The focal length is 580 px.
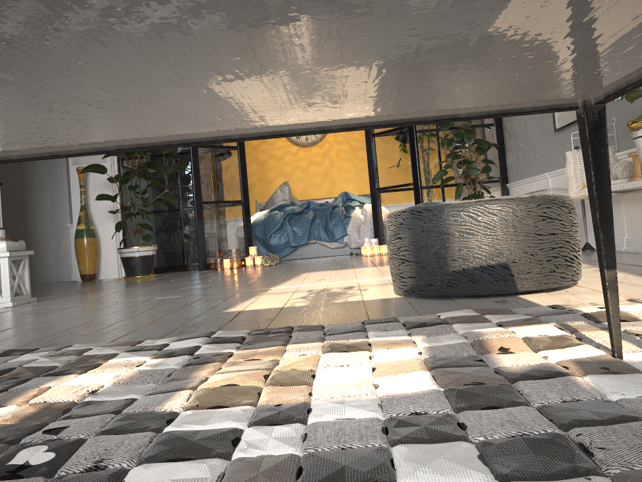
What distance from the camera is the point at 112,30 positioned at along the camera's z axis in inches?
18.6

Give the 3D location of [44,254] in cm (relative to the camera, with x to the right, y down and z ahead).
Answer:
(-298, 14, 633)

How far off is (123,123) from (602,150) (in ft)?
2.51

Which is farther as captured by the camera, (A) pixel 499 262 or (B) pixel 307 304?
(B) pixel 307 304

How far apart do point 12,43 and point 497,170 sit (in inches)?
230

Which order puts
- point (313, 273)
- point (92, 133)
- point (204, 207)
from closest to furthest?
point (92, 133) → point (313, 273) → point (204, 207)

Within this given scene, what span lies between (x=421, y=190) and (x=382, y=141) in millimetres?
690

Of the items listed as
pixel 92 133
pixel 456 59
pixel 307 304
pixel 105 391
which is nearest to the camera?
pixel 456 59

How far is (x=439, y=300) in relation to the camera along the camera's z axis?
2.08m

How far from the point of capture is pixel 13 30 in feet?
1.50

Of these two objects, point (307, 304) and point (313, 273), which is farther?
point (313, 273)

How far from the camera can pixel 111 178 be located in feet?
17.5

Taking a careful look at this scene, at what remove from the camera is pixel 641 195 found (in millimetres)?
3325

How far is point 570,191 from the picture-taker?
11.6 feet

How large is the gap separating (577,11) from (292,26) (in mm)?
262

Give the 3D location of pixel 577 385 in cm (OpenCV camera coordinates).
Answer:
(38, 21, 87)

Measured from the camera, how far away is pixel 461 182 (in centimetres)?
593

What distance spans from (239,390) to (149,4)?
0.72 metres

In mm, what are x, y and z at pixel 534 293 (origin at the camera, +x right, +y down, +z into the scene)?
(739, 182, 2032)

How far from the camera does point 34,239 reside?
6.33 m

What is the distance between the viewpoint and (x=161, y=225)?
5644 mm

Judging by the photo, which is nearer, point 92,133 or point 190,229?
point 92,133

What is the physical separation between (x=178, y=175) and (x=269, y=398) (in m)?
5.35
